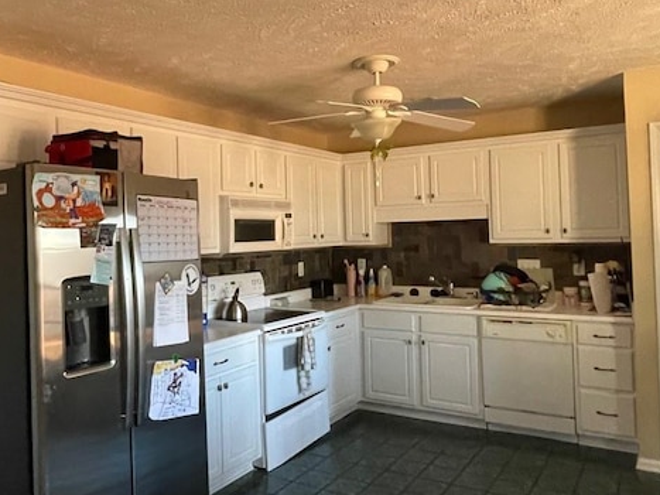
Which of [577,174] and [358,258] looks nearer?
[577,174]

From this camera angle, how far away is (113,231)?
7.77ft

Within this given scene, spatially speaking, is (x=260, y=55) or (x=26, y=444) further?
(x=260, y=55)

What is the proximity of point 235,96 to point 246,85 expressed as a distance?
312mm

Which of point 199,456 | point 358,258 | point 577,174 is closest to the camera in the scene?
point 199,456

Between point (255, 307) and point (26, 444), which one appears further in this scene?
point (255, 307)

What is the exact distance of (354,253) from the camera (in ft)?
18.3

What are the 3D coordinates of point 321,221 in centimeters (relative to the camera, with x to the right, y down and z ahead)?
(-8, -23, 489)

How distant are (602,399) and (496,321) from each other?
81cm

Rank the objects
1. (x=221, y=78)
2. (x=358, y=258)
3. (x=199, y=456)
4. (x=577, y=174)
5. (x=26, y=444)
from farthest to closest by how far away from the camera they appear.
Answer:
(x=358, y=258)
(x=577, y=174)
(x=221, y=78)
(x=199, y=456)
(x=26, y=444)

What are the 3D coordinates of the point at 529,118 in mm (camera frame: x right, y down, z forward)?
(1614, -1054, 4676)

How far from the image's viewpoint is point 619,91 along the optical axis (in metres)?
4.10

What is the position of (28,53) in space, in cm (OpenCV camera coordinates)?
(-154, -99, 282)

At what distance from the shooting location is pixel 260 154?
419cm

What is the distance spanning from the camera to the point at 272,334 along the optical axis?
368cm

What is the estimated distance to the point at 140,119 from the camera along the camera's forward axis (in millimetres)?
3204

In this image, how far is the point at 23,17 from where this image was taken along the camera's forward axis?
92.6 inches

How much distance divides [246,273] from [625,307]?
2725mm

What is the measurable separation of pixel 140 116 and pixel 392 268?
2834mm

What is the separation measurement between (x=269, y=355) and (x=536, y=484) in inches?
68.6

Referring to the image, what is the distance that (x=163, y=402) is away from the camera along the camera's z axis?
8.35ft

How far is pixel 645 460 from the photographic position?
3.62m

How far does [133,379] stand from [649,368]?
2992 mm
